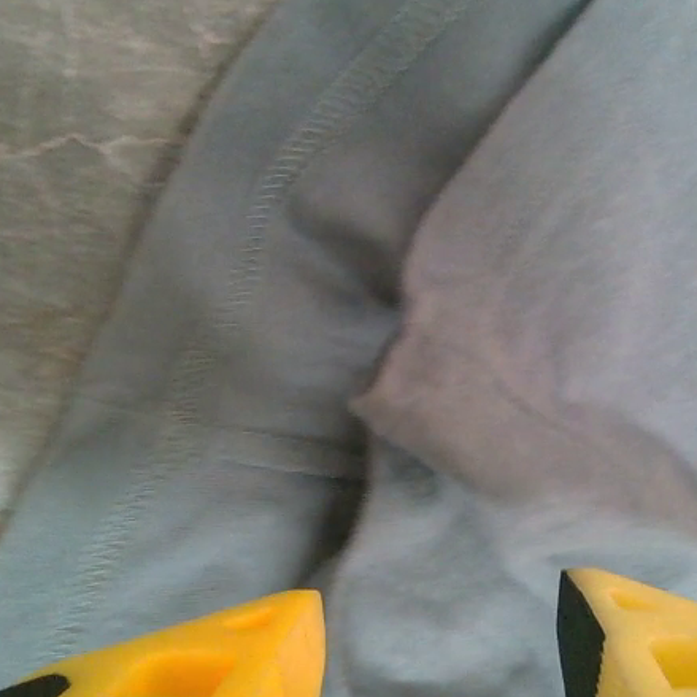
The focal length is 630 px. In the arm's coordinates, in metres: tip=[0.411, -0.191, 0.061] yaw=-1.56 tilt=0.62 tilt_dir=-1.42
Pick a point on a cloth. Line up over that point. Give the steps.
Cloth: at (635, 364)
Spot straight below the gripper: (307, 472)
Gap right in the picture ≈ 0.098 m
Gap up in the picture ≈ 0.003 m
Picture right, in the arm's axes = (cos(yaw), sin(yaw)) = (cos(-1.56), sin(-1.56)) = (0.011, -1.000)
Picture up, in the arm's axes = (-sin(yaw), cos(yaw)) = (1.000, 0.011)
Move = gap right × picture right + gap up × picture up = 0.098 × (0.011, -1.000) + 0.003 × (1.000, 0.011) = (0.004, -0.098) m
Goal = tip + move = (0.411, -0.191) + (0.004, -0.098) = (0.415, -0.289) m
Length of the move = √(0.004² + (-0.098)²) = 0.098 m
Lined up to begin with (within 0.02 m)? 0.098 ≥ 0.02, so no
